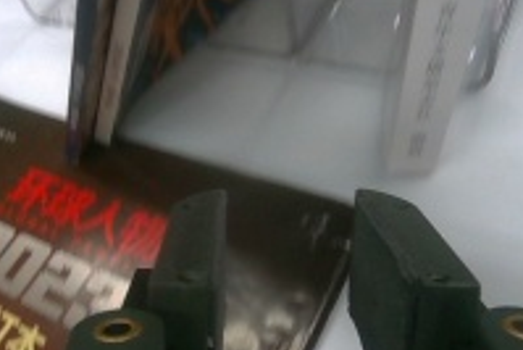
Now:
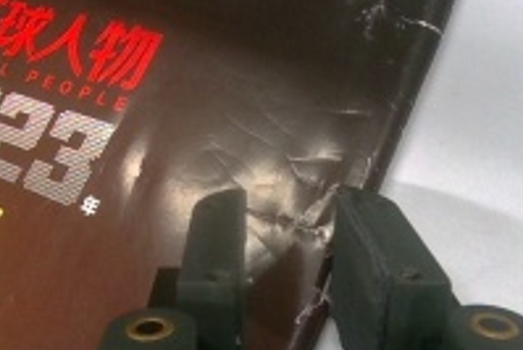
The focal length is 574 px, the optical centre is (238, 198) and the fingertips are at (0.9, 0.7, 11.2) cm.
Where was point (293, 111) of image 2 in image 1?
[259, 292]
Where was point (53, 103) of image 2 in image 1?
[91, 264]
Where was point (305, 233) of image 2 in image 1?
out of view
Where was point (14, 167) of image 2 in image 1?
[57, 307]
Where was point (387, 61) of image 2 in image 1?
[324, 268]
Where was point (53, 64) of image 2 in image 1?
[93, 234]
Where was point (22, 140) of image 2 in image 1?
[65, 288]
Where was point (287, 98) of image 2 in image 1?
[257, 282]
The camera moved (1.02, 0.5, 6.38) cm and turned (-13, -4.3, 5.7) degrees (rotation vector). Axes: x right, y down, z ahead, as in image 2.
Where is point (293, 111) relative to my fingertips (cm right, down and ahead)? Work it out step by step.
In image 1: (259, 292)
Lens distortion: small
Without the rotation = (259, 292) rotated by (13, 4.3, -5.7) degrees = (305, 157)
Disparity in y = 157 - 111 = 46 px
Pixels from centre = 157 - 198 = -41 px
Depth = (focal length * move down - pixels from centre * move ahead) / disparity = (574 * 0.5 - (-41) * 6.38) / 46 = (287 - (-261.58)) / 46 = 548.58 / 46 = 11.9 cm
Right of the camera = (x - centre x) * depth / focal length = (293 - 238) * 11.9 / 574 = 1.1 cm
Down from the camera = (y - centre y) * depth / focal length = (111 - 198) * 11.9 / 574 = -1.8 cm
Offset = (right, down, depth) - fingertips = (1.1, -1.8, 11.9) - (0.9, 0.7, 11.2) = (0.2, -2.5, 0.7) cm
If I closed now, would that point be between the fingertips? no
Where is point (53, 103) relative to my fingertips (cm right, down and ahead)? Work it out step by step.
In image 1: (91, 264)
Lens distortion: small
Without the rotation = (91, 264) rotated by (13, 4.3, -5.7) degrees = (137, 145)
Disparity in x = 137 - 53 = 84 px
Pixels from centre = 137 - 238 = -101 px
Depth = (focal length * move right - pixels from centre * move ahead) / disparity = (574 * 1.02 - (-101) * 6.38) / 84 = (585.48 - (-644.38)) / 84 = 1229.86 / 84 = 14.6 cm
Right of the camera = (x - centre x) * depth / focal length = (53 - 238) * 14.6 / 574 = -4.7 cm
Down from the camera = (y - centre y) * depth / focal length = (103 - 198) * 14.6 / 574 = -2.4 cm
Offset = (right, down, depth) - fingertips = (-4.7, -2.4, 14.6) - (0.9, 0.7, 11.2) = (-5.6, -3.1, 3.4) cm
If I closed now, would that point be between the fingertips? no
